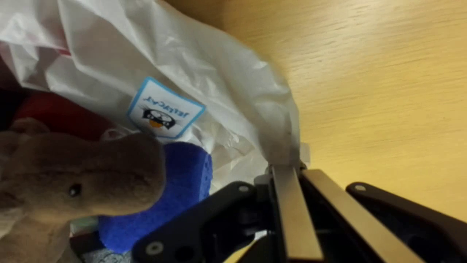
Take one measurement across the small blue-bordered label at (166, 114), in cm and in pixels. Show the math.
Physical size ≈ 3.3 cm
Endpoints: (134, 97), (190, 127)
Apparent size = √((190 − 134)² + (127 − 97)²) = 64 px
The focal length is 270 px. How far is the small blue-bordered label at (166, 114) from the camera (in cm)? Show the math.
Distance from the camera = focal length × physical size ÷ apparent size = 270 × 3.3 ÷ 64 = 13.9 cm
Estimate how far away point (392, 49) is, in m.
0.20
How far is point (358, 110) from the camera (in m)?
0.25
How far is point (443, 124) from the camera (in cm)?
26.6
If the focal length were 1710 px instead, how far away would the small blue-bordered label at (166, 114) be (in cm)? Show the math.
Distance from the camera = focal length × physical size ÷ apparent size = 1710 × 3.3 ÷ 64 = 88.2 cm
